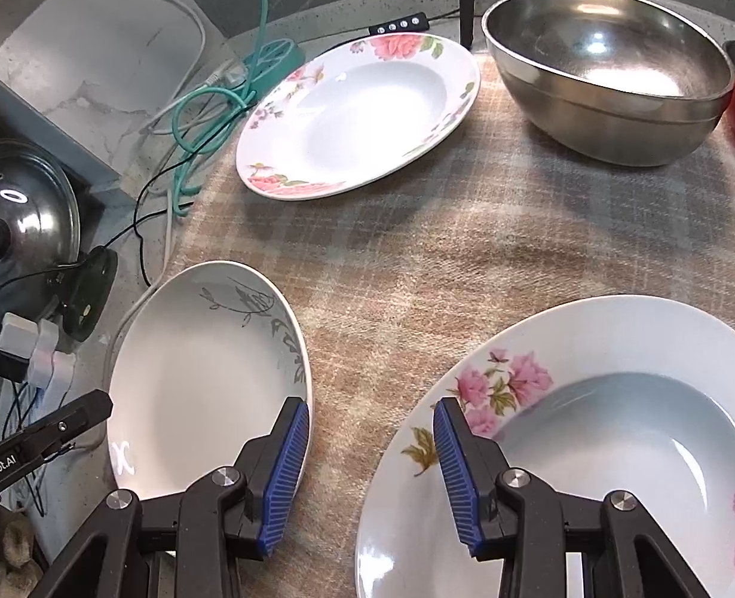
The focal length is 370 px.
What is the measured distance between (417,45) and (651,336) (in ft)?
0.825

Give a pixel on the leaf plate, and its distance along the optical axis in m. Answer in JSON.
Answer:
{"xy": [207, 368], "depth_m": 0.221}

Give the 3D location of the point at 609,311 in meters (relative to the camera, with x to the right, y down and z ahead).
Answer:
(0.094, 0.004, 0.122)

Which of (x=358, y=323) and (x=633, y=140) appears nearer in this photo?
(x=633, y=140)

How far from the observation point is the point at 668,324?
0.361ft

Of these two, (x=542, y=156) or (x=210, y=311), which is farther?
(x=210, y=311)

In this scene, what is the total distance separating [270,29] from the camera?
425 mm

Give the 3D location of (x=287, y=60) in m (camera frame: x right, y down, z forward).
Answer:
(-0.098, -0.294, 0.377)

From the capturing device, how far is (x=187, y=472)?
19.8 cm

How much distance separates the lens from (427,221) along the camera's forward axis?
19.6cm

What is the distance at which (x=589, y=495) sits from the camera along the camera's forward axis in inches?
4.59

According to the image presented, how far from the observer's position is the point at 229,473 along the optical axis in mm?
75

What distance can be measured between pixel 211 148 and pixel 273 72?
0.389 feet

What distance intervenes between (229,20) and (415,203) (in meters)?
0.504

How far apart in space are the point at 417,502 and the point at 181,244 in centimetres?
26.3

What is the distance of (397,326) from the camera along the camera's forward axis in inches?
7.25

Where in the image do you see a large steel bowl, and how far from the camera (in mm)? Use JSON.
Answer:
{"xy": [607, 70], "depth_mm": 162}

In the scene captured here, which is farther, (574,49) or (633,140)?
(574,49)

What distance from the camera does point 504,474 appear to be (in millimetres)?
75
